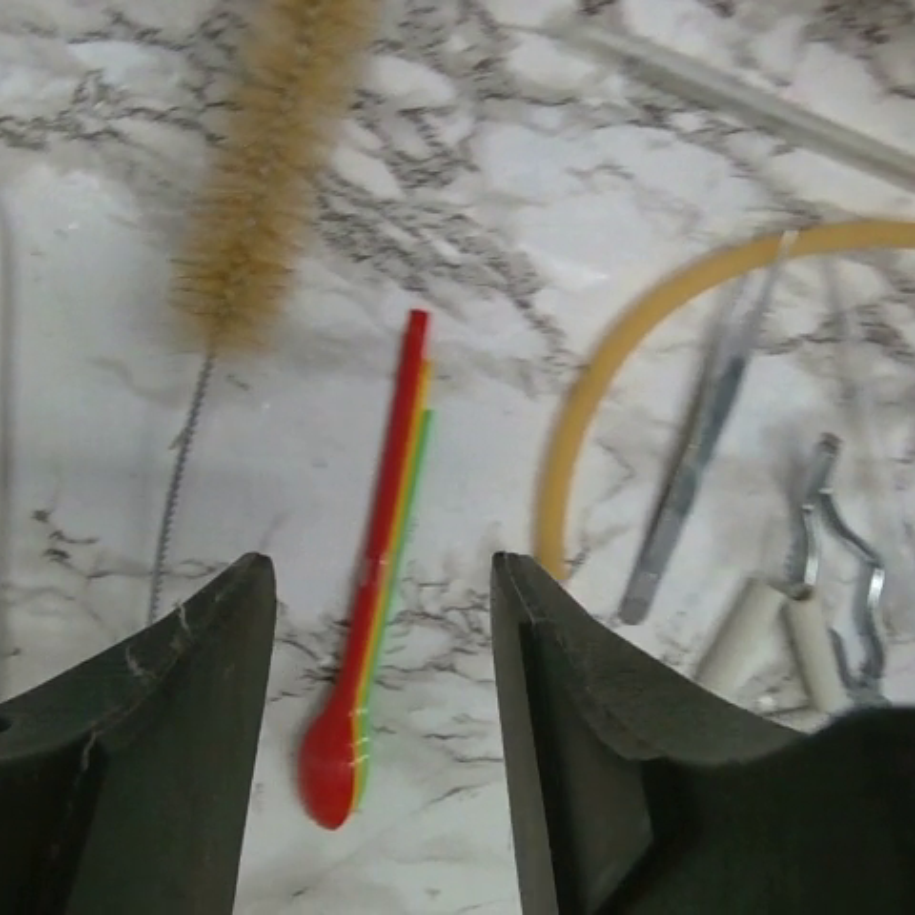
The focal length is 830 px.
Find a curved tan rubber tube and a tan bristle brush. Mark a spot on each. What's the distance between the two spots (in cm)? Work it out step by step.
Curved tan rubber tube: at (875, 233), depth ≈ 24.9 cm
Tan bristle brush: at (309, 37), depth ≈ 18.4 cm
Difference across the image ≈ 16.5 cm
Depth difference = 24.9 - 18.4 = 6.5 cm
Total distance = sqrt(difference across the image^2 + depth difference^2) = sqrt(16.5^2 + 6.5^2) = 17.7 cm
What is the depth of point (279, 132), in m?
0.187
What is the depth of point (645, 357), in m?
0.233
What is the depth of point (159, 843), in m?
0.076
